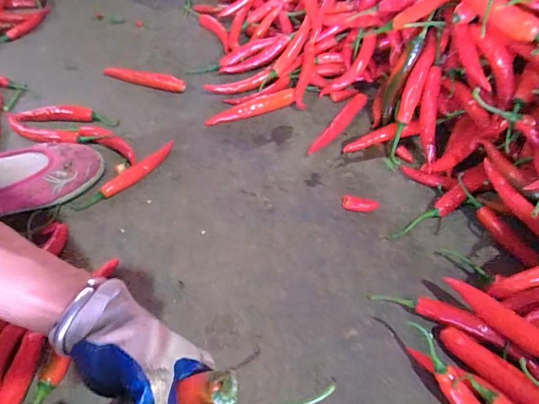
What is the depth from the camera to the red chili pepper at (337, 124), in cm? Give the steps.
Edge pixels: (362, 93), (310, 154)
Physical size parallel to the image plane ≈ 11.4 cm
Size in the image = √((362 − 310)² + (154 − 93)²) = 80 px
Focal length ≈ 380 px
Depth = focal length × physical size / size in the image = 380 × 11.4 / 80 = 54.1 cm
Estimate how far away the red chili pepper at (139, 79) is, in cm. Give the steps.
Edge pixels: (103, 69), (186, 86)
Physical size parallel to the image plane ≈ 13.5 cm
Size in the image = √((186 − 103)² + (86 − 69)²) = 85 px
Depth = focal length × physical size / size in the image = 380 × 13.5 / 85 = 60.4 cm
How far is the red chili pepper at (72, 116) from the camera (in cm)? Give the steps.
Edge pixels: (13, 116), (118, 121)
Physical size parallel to the image plane ≈ 15.7 cm
Size in the image = √((118 − 13)² + (121 − 116)²) = 105 px
Depth = focal length × physical size / size in the image = 380 × 15.7 / 105 = 56.8 cm
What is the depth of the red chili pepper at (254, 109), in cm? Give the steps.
Edge pixels: (204, 122), (293, 95)
Physical size parallel to the image plane ≈ 13.8 cm
Size in the image = √((293 − 204)² + (122 − 95)²) = 93 px
Depth = focal length × physical size / size in the image = 380 × 13.8 / 93 = 56.4 cm
